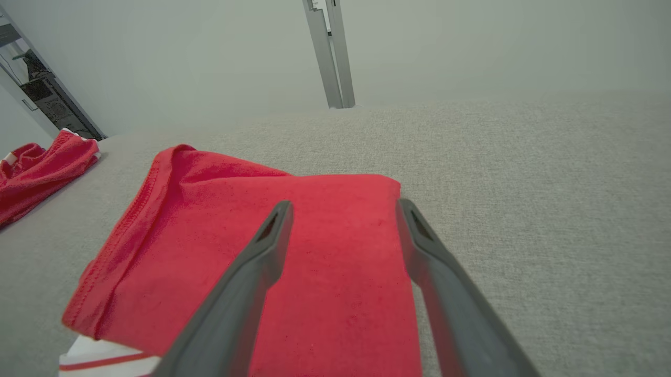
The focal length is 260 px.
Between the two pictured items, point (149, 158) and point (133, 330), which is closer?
point (133, 330)

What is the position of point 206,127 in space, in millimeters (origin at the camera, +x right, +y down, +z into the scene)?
(-217, -102, 435)

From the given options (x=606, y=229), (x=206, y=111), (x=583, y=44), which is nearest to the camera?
(x=606, y=229)

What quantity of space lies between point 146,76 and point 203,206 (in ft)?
2.875

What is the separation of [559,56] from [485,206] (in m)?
0.550

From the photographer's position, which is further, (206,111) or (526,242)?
(206,111)

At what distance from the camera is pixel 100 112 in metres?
0.965

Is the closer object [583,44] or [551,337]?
[551,337]

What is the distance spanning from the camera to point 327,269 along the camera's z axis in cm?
14.6

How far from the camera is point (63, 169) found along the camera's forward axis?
14.73 inches

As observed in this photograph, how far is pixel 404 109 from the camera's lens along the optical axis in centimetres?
35.3

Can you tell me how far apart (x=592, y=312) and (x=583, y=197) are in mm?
92

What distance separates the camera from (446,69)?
58.4cm

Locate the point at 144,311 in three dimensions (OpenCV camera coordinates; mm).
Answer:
(-106, 69, 141)

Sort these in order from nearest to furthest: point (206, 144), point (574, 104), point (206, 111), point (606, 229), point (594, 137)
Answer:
point (606, 229) → point (594, 137) → point (574, 104) → point (206, 144) → point (206, 111)

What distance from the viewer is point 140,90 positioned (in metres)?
0.844

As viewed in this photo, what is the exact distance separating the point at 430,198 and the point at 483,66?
0.513 m

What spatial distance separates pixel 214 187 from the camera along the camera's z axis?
0.189 meters

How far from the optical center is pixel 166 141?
424 mm

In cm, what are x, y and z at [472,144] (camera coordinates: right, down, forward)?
(13.6, -4.2, 25.5)

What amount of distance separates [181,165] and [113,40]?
0.878 meters

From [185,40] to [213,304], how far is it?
848 millimetres

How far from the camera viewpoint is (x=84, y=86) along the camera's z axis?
892mm
